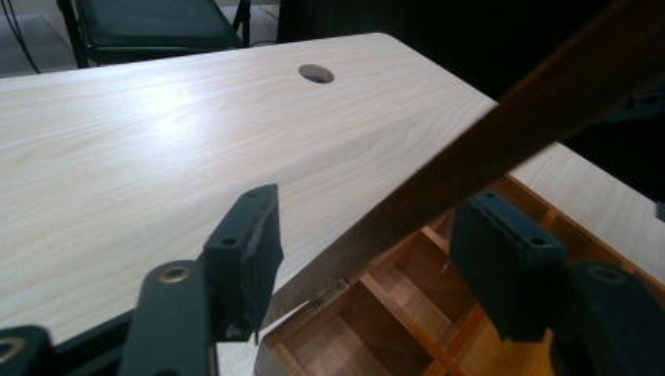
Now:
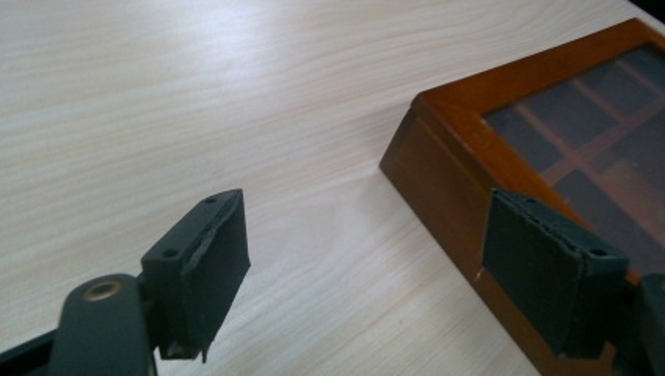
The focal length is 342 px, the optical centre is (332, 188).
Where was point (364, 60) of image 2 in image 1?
hidden
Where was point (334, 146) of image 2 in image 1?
hidden
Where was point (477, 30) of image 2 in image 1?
[367, 161]
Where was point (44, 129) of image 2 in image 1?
out of view
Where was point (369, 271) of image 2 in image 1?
out of view
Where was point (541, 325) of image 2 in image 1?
on the gripper
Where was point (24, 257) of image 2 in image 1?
out of view
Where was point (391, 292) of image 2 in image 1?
out of view
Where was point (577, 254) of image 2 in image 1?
on the gripper
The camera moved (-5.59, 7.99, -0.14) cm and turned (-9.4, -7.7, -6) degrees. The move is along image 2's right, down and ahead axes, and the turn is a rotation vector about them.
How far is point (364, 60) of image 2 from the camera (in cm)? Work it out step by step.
Same point in image 1: hidden, so can't triangulate
Depth: about 27.2 cm
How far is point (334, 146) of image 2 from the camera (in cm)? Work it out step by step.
Same point in image 1: hidden, so can't triangulate
Depth: about 21.8 cm
